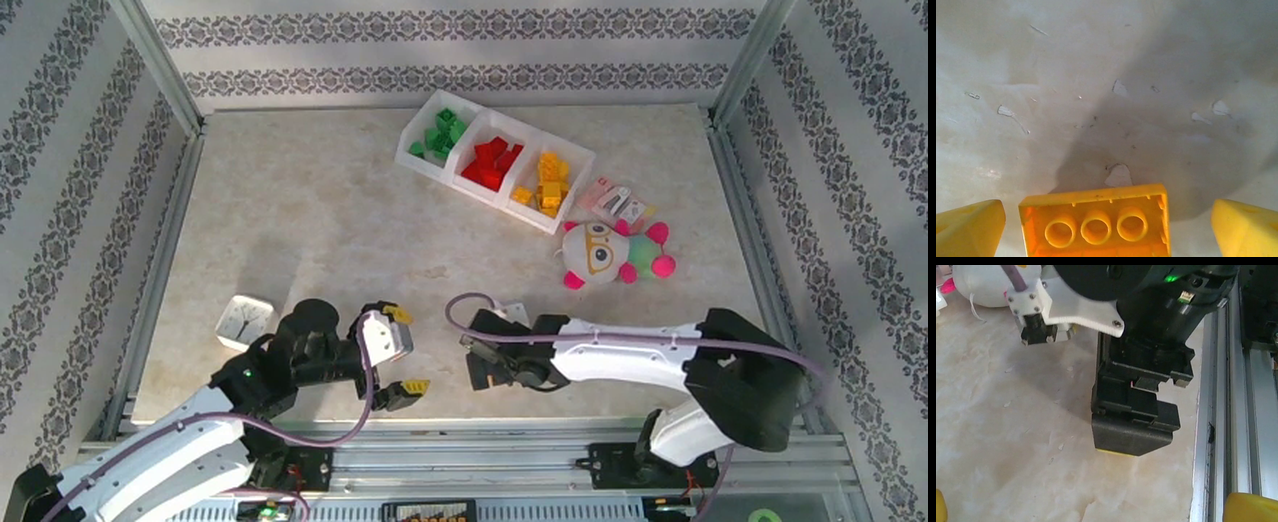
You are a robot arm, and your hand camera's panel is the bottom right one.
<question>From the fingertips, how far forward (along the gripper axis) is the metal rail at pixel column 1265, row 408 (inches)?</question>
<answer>7.0 in.</answer>
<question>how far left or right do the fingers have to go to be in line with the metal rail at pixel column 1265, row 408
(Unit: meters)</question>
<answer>0.181 m to the right.</answer>
